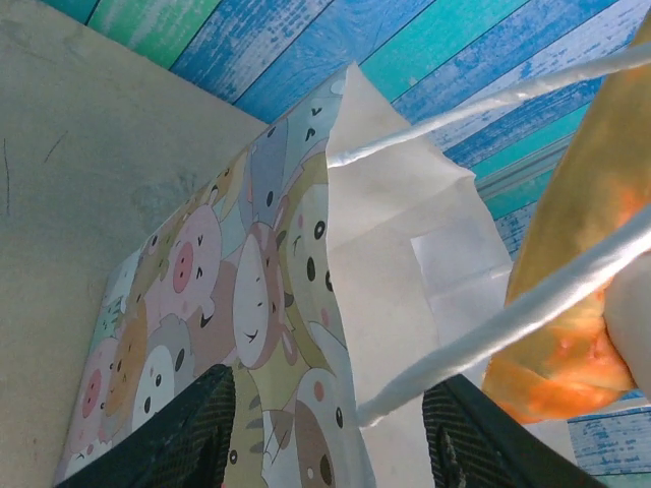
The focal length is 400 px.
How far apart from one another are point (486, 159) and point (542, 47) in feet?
0.841

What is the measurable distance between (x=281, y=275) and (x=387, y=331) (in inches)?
5.28

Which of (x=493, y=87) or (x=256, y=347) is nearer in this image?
(x=256, y=347)

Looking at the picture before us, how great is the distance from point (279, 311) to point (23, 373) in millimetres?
232

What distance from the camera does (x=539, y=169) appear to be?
798 millimetres

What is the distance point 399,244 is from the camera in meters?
0.254

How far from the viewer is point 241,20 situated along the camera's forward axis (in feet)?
1.494

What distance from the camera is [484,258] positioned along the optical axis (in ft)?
0.720

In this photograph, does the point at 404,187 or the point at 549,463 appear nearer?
the point at 549,463

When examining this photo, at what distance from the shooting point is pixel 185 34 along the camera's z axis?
456mm

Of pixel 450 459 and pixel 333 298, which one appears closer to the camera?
pixel 450 459

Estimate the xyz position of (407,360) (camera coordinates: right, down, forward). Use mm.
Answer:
(48, 69, 235)

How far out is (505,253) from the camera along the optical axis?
0.703 ft

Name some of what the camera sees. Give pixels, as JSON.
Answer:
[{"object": "cord handle", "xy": [509, 320]}]

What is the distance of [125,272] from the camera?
0.287 meters

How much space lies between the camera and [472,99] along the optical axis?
63.9 centimetres

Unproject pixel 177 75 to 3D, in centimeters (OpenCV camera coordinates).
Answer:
(-18.3, -20.6, 48.1)

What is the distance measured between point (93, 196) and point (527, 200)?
2.558 ft
